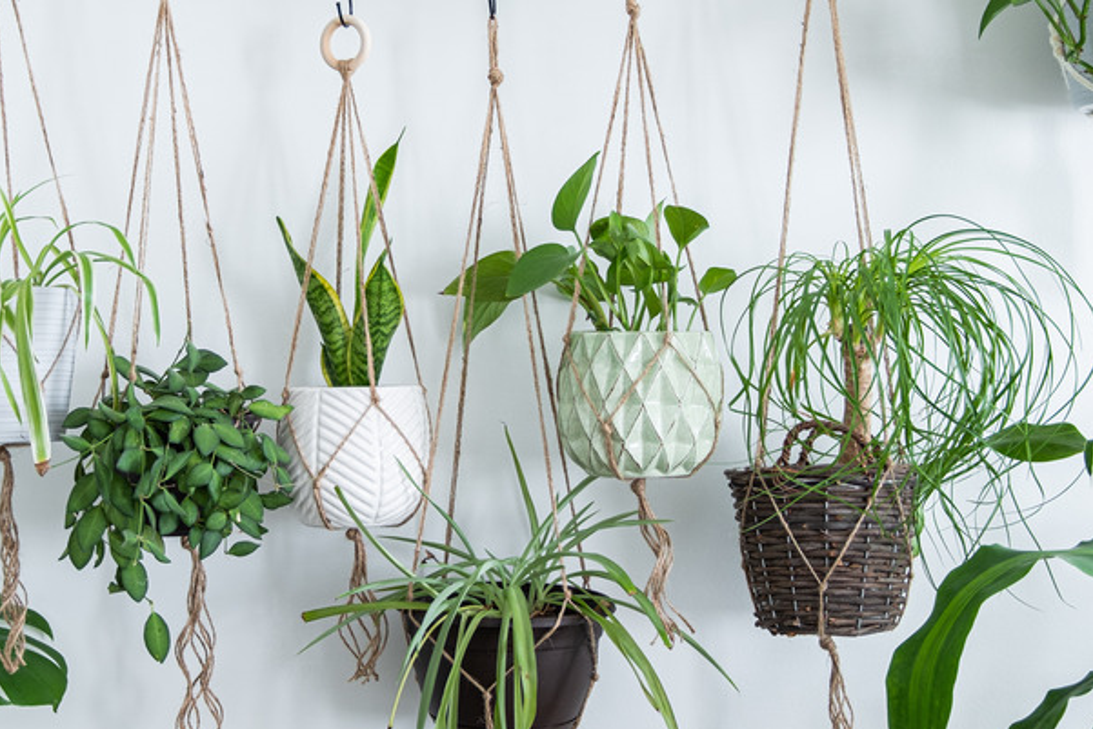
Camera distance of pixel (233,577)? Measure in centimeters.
roughly 151.6 centimeters
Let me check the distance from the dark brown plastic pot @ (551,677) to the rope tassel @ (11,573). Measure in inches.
roughly 20.0 inches
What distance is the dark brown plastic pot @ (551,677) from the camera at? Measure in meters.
roughly 1.322 meters
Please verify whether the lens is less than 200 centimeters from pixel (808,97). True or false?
true
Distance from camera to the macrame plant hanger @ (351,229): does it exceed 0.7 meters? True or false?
true
